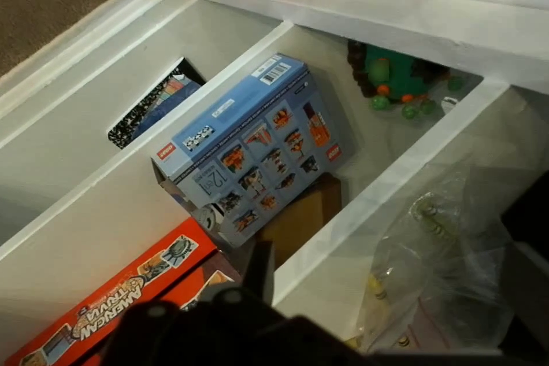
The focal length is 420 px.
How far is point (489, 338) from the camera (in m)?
0.277
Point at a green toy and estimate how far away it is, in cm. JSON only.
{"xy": [396, 71], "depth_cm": 54.5}
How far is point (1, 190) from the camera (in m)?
0.655
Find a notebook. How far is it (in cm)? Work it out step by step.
Pixel: (144, 110)
Edge pixels: (113, 143), (194, 69)
Apparent size = √((194 - 113)² + (143 - 69)²) = 110 px
Real size ≈ 18.6 cm
Depth = focal length · real size / apparent size = 420 · 18.6 / 110 = 71.0 cm
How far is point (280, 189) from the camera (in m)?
0.515
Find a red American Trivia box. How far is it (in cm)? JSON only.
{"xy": [113, 295], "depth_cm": 48.8}
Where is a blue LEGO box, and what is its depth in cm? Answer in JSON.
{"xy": [263, 156], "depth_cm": 47.7}
